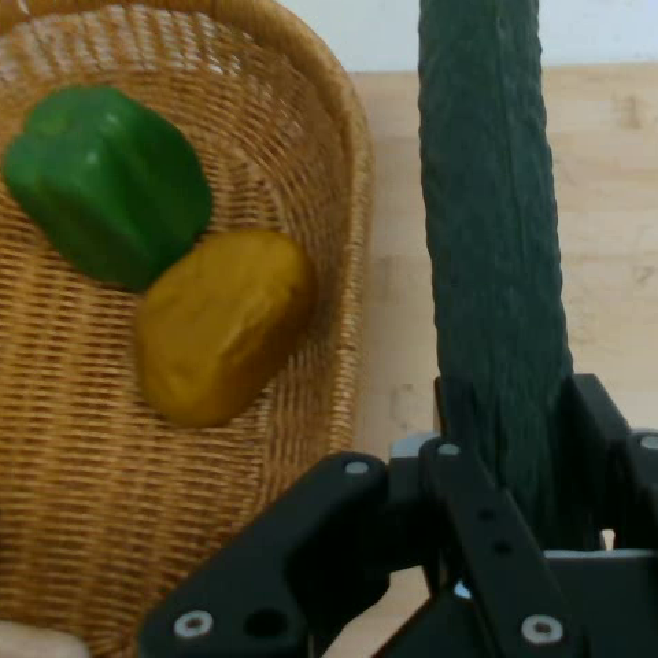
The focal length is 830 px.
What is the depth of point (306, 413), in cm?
36.4
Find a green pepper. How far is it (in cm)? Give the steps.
Position in the image: (100, 170)
Opposite edges: (49, 241), (168, 122)
Span in the image = sqrt((168 - 49)^2 + (241 - 122)^2) = 168 px
Physical span: about 7.6 cm
Depth = focal length * physical span / span in the image = 830 * 7.6 / 168 = 37.5 cm
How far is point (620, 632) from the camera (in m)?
0.10
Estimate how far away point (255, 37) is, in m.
0.41
